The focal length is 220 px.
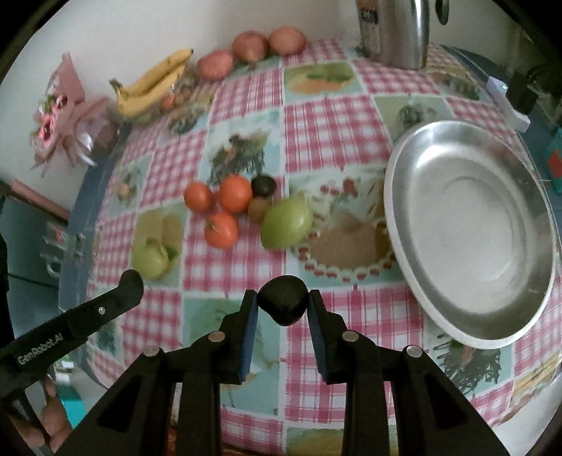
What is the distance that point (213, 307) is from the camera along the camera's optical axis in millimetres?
209

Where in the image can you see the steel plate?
(471,305)

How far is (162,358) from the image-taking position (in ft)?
0.209

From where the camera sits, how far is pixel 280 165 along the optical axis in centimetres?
23.4

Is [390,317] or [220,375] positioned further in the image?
[390,317]

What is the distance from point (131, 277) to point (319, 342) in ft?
0.468

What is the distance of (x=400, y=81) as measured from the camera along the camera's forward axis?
22.1 cm

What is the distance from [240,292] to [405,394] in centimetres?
17.6

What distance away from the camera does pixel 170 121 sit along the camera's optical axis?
34.5 cm

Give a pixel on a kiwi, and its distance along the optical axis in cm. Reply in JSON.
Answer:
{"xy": [259, 208], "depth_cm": 20.1}

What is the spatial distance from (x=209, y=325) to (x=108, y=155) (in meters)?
0.569

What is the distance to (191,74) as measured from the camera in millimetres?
343

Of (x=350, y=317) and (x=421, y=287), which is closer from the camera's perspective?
(x=421, y=287)

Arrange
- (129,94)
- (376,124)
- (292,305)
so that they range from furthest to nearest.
(129,94) → (376,124) → (292,305)

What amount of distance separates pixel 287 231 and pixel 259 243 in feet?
0.152

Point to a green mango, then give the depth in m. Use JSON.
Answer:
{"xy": [286, 222], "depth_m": 0.177}

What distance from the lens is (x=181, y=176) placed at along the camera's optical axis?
28.1cm

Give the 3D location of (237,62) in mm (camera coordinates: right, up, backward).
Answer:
(-93, 390, -343)

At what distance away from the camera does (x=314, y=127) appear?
236 mm

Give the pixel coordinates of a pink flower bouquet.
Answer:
[66,119]

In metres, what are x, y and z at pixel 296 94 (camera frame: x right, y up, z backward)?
(0.024, 0.216, -0.263)
